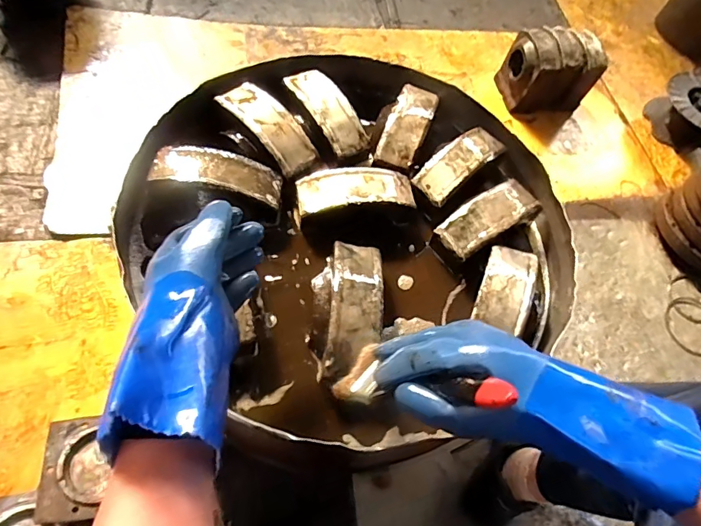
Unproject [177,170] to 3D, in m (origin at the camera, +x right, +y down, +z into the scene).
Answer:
(-0.219, -0.117, 0.584)

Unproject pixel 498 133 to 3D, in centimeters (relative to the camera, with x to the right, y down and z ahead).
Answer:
(22.9, -20.0, 71.2)

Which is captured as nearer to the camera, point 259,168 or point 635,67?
point 259,168

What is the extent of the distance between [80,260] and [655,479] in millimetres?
1015

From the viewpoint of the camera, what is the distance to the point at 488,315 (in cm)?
55.5

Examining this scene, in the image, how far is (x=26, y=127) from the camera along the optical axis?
1.117 m

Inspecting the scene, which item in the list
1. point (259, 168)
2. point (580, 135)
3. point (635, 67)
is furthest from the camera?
point (635, 67)

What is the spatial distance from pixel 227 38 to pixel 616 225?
116.4 cm

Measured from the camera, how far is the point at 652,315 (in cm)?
103.5

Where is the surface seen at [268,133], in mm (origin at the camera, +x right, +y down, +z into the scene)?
(-112, -177, 630)

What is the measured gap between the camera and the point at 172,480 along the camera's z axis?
28.7cm

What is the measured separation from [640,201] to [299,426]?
1.070 meters

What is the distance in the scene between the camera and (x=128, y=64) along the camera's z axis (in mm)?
1241

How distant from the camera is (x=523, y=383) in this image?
361 mm

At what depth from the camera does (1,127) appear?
1.110 m

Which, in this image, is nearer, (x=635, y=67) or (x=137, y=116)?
(x=137, y=116)

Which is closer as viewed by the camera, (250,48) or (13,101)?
(13,101)

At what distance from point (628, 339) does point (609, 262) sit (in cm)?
17.9

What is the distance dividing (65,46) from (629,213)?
1.509 meters

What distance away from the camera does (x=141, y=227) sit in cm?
60.7

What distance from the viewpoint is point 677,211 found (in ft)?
3.504

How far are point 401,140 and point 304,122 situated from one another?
144 millimetres

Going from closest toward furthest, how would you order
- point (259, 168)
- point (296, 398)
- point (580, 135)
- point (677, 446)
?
point (677, 446), point (296, 398), point (259, 168), point (580, 135)
